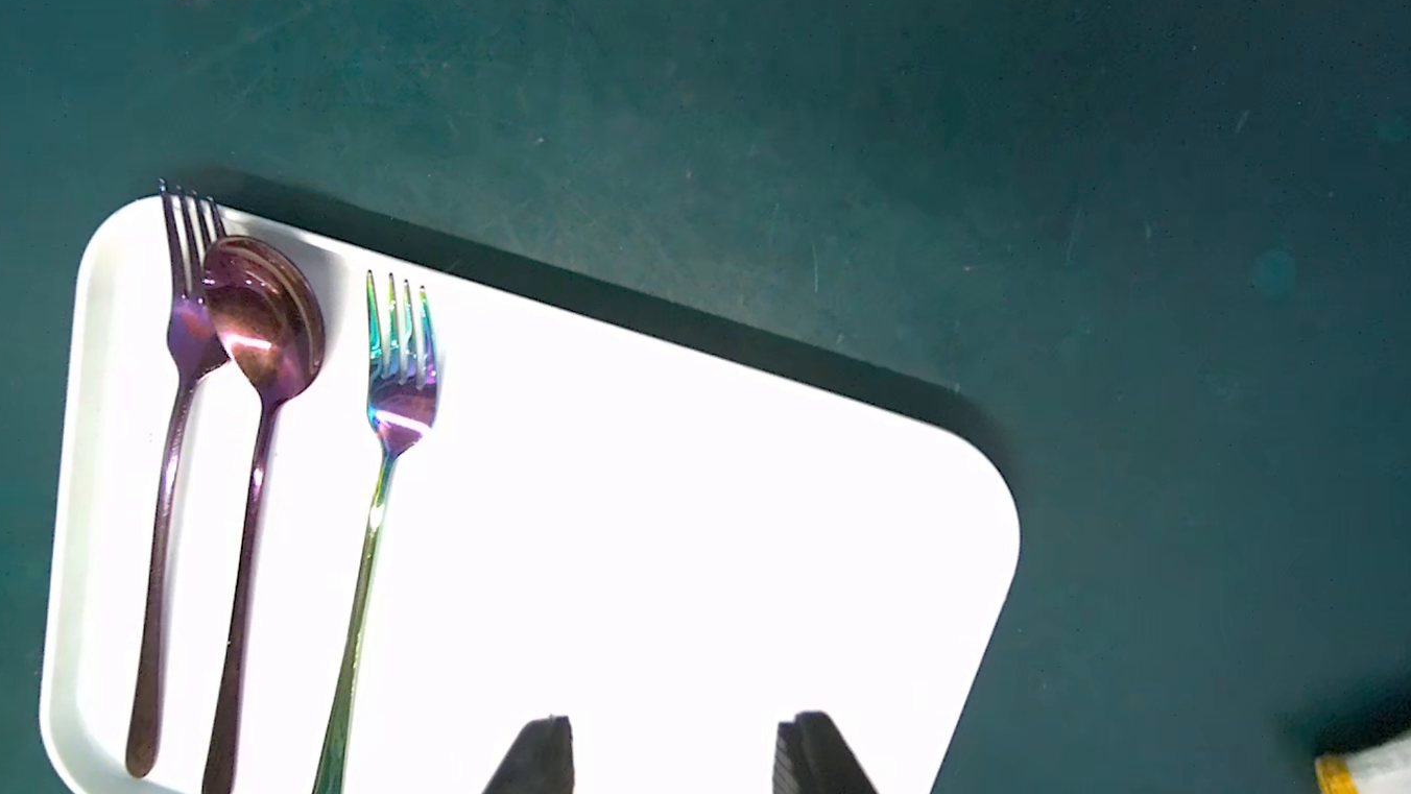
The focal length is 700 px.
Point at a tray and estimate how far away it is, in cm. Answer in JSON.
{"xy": [685, 547], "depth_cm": 23.7}
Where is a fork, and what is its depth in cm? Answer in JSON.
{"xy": [406, 368], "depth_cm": 23.0}
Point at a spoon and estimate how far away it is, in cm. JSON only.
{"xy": [260, 299], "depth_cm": 21.8}
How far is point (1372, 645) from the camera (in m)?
0.226
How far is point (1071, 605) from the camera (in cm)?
23.2
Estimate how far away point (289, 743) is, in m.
0.263
